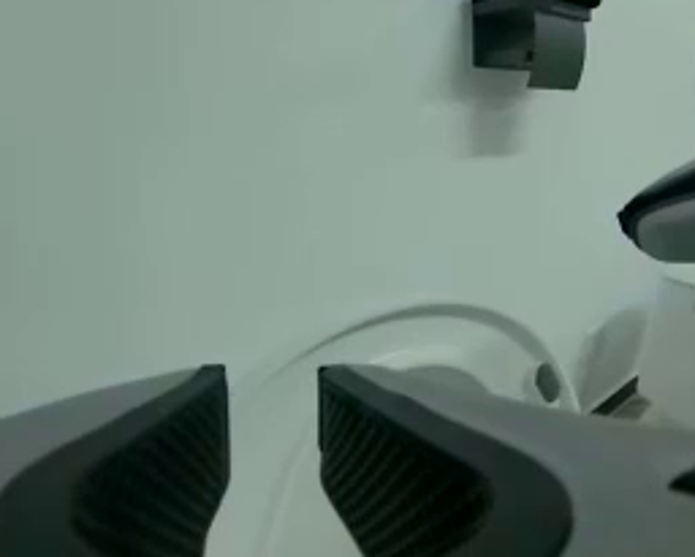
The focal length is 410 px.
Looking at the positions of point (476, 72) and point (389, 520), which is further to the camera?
point (476, 72)

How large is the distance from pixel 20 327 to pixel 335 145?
47.1cm

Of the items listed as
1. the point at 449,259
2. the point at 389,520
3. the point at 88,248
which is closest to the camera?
the point at 389,520

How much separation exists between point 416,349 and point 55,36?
1.537 feet

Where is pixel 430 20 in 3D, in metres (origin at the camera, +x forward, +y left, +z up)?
(0.525, -0.135, 0.369)

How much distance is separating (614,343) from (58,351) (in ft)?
4.195

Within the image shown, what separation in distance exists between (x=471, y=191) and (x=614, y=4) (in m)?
0.597

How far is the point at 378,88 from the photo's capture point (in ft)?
1.721

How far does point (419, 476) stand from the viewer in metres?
0.076

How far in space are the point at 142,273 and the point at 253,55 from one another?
0.303 metres

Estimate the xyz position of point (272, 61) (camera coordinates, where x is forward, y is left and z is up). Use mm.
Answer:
(445, 87, 263)

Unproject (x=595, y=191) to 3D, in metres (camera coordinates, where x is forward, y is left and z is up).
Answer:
(0.836, -0.544, 0.163)

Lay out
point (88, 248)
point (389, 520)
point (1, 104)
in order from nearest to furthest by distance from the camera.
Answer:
point (389, 520) → point (1, 104) → point (88, 248)

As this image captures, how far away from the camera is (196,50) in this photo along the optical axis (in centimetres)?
39.9

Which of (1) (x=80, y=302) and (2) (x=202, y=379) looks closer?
(2) (x=202, y=379)

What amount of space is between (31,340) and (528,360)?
538 mm

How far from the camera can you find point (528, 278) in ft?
2.644

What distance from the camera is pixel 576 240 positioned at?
0.851 metres

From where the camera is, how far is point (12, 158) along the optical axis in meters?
0.348

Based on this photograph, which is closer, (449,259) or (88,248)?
(88,248)

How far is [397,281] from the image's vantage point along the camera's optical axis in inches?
25.62

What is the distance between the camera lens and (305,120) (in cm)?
49.3

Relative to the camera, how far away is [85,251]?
16.74 inches
